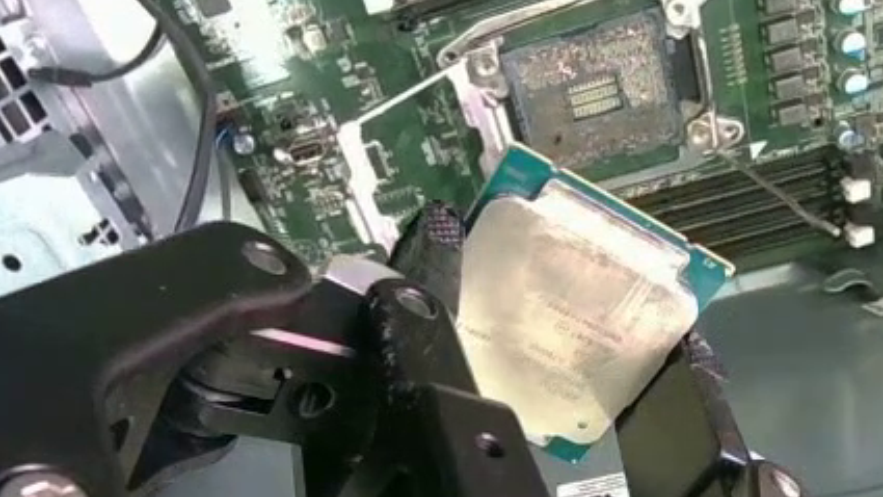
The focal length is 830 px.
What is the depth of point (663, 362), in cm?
15.1
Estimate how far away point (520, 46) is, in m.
0.294
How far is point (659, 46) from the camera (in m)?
0.292
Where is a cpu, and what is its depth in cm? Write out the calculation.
Position in the image: (568, 315)
Endpoints: (464, 255), (658, 368)
Size in pixels = √((658 − 464)² + (368 − 255)²) = 225 px
Actual size ≈ 4.1 cm
Depth = focal length × actual size ÷ size in pixels = 830 × 4.1 ÷ 225 = 15.1 cm
